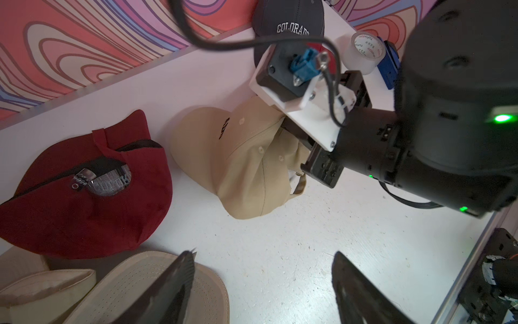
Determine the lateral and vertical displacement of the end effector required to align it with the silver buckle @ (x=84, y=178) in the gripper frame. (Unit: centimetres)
Move the gripper 26.4 cm left and 5.8 cm down.
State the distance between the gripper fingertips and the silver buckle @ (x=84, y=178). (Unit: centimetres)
roughly 31.9 cm
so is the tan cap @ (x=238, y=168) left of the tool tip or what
yes
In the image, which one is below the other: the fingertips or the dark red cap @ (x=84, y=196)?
In the image, the fingertips are below the dark red cap @ (x=84, y=196).
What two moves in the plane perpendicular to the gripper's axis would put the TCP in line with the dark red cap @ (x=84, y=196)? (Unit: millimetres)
The alignment correction needed for the dark red cap @ (x=84, y=196) in the gripper's frame is 255 mm left and 75 mm down.
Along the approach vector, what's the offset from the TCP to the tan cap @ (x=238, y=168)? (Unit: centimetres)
13.7 cm more.
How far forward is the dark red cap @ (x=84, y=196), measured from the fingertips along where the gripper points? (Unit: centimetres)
It's 14.9 cm.
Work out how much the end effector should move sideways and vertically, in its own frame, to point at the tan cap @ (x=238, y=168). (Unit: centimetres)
The sideways and vertical offset from the gripper's axis to the tan cap @ (x=238, y=168) is 2.8 cm left and 2.5 cm down.
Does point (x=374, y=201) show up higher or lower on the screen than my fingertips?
In the image, point (x=374, y=201) appears higher than the fingertips.
